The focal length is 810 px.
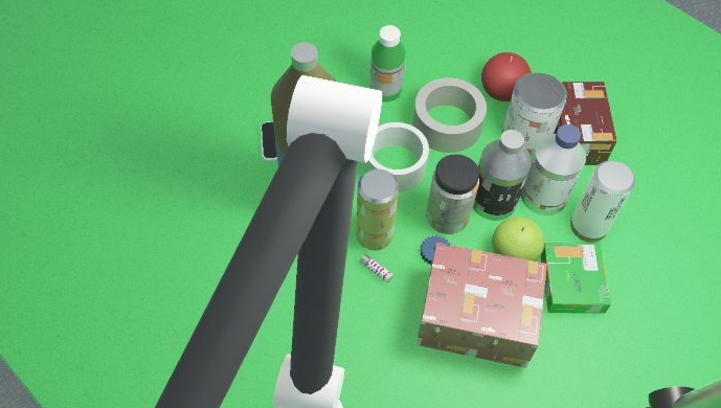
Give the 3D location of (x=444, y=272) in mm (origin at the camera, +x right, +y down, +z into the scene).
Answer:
(107, 87, 1041)

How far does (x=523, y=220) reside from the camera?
110.6 centimetres

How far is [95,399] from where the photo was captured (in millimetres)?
1023

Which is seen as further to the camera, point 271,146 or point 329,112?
point 271,146

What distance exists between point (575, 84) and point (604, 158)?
0.120m

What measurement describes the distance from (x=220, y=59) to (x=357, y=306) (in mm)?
491

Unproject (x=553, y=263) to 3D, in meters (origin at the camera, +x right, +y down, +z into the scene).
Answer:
(0.260, 0.080, 1.108)

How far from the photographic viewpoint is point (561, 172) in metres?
1.089

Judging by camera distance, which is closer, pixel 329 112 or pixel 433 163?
pixel 329 112

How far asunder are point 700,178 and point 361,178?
529mm

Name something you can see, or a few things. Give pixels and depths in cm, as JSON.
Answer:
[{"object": "can", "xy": [535, 108], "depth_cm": 114.3}, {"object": "bottle", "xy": [554, 172], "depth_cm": 109.0}]

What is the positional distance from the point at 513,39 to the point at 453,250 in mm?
466

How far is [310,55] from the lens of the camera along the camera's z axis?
0.920 meters

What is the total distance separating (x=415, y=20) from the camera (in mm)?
1375

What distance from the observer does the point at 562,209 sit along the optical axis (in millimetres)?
1185

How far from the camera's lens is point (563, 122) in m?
1.190

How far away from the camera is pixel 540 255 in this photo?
3.760ft
